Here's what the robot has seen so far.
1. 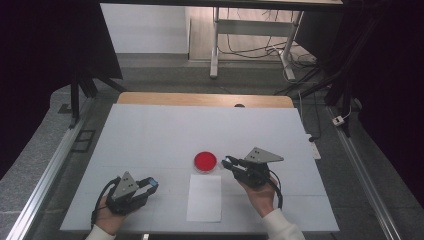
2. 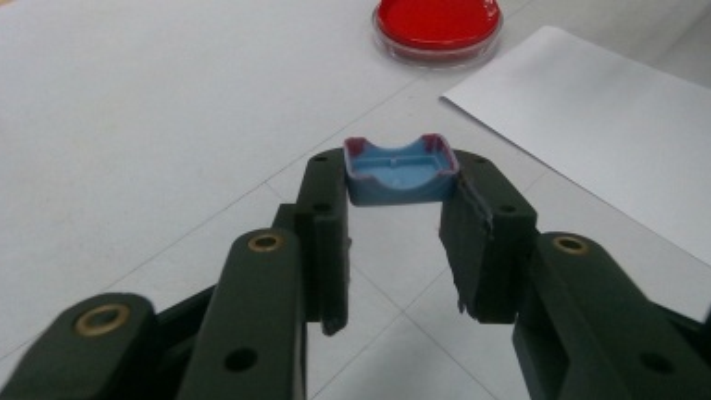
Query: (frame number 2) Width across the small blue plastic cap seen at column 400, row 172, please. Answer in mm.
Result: Around 13 millimeters.
